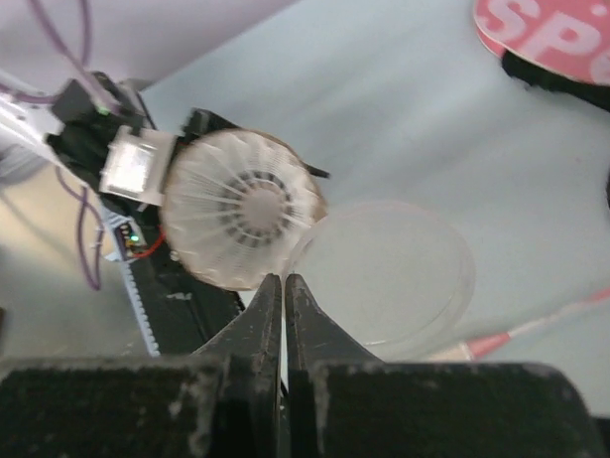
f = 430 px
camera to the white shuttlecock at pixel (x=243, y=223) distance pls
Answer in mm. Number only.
196
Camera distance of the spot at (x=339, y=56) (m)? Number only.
0.697
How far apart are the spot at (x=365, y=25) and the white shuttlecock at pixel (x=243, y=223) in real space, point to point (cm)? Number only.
63.1
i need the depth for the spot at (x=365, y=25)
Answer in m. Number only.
0.714
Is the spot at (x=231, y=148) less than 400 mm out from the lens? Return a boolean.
true
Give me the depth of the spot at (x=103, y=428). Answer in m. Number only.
0.030
